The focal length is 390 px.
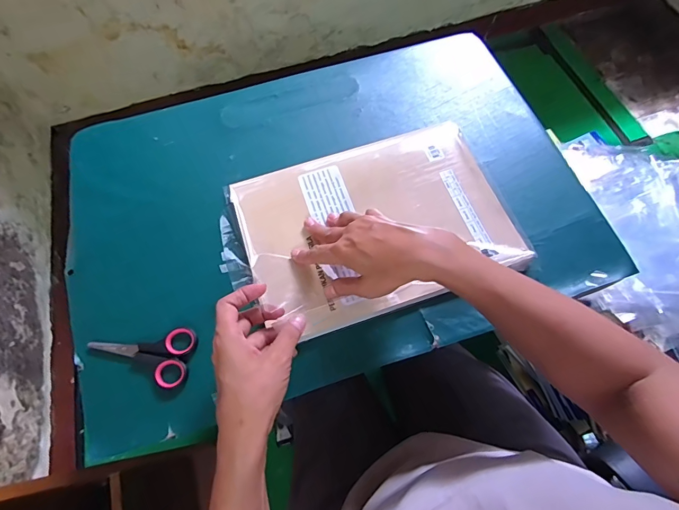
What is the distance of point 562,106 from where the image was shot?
152.0cm

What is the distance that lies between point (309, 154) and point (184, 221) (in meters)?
0.180

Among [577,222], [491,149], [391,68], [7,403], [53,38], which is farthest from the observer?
[53,38]

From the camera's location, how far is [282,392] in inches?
11.99

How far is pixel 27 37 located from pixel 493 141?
1257mm

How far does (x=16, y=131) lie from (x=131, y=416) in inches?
44.62

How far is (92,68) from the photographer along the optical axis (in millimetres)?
1169

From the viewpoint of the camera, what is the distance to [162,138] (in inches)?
20.43

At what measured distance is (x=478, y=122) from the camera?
0.516 metres

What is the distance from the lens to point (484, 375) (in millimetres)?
567

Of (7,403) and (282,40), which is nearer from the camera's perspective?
(7,403)

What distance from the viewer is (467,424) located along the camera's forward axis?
1.732ft

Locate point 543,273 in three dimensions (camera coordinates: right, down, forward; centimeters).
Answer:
(22.3, 2.0, 42.3)

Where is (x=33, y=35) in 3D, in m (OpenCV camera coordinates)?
(-0.827, -0.593, 1.048)

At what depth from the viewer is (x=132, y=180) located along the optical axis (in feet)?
1.591

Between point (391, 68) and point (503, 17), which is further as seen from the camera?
point (503, 17)

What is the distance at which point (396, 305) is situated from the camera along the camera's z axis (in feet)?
1.347

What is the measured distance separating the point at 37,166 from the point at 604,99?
1.901 metres

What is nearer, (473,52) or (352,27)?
(473,52)

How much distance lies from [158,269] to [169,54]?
1.050 meters

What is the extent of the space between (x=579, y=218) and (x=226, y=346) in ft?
1.335

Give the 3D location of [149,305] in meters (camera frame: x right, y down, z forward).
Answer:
(-0.212, 0.056, 0.431)

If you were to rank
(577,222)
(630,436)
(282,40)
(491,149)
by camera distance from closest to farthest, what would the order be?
(630,436), (577,222), (491,149), (282,40)
